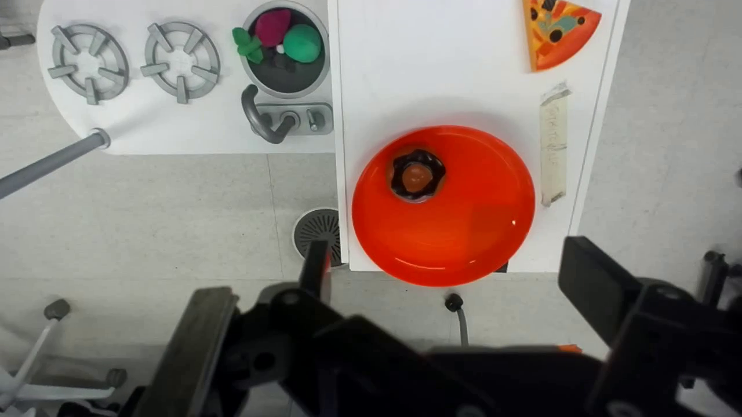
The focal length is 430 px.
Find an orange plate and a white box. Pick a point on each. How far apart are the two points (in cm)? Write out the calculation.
Orange plate: at (452, 229), depth ≈ 46.4 cm
White box: at (417, 63), depth ≈ 39.5 cm
Gap across the image ≈ 16.4 cm
Depth gap = 46.4 - 39.5 = 6.9 cm
Distance = √(gap across the image² + depth gap²) = √(16.4² + 6.9²) = 17.8 cm
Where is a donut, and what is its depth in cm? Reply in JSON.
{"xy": [416, 176], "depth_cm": 41.9}
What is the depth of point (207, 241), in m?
1.475
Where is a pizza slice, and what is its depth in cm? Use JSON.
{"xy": [560, 35], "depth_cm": 36.4}
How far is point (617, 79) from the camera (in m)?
1.172
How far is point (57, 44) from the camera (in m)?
0.747
